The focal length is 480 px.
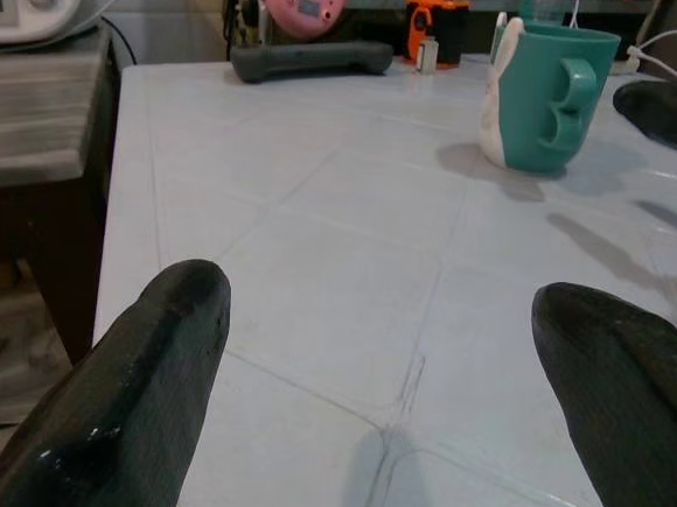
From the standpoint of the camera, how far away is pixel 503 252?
26.4 cm

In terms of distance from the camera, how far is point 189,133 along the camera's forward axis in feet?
1.35

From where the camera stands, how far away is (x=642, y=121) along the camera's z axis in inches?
10.10

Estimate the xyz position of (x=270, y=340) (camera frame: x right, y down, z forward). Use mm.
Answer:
(-29, 37, 199)

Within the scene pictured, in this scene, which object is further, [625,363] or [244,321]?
[244,321]

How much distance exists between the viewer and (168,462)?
0.227 feet

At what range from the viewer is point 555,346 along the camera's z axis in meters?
0.09

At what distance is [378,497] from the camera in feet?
0.47

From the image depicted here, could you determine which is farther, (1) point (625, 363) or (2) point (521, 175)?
(2) point (521, 175)

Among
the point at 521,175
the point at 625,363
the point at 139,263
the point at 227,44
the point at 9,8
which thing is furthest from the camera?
the point at 227,44

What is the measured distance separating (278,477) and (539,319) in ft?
0.33

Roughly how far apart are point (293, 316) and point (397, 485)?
8.9cm

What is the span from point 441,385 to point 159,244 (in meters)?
0.17

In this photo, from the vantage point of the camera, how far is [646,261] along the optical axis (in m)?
0.26

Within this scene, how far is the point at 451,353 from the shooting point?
0.642ft

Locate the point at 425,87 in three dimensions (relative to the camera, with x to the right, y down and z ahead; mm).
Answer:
(109, -206, 582)

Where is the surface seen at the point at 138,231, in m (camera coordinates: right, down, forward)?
(-0.115, -0.013, 0.271)

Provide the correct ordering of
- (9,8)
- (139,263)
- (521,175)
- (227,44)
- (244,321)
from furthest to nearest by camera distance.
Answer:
(227,44), (9,8), (521,175), (139,263), (244,321)

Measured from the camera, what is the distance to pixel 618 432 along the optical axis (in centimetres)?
7.0

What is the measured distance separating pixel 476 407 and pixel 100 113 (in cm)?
47.5

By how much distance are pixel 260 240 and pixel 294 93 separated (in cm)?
32.0

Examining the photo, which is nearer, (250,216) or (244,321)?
(244,321)

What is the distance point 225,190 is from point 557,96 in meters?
0.23
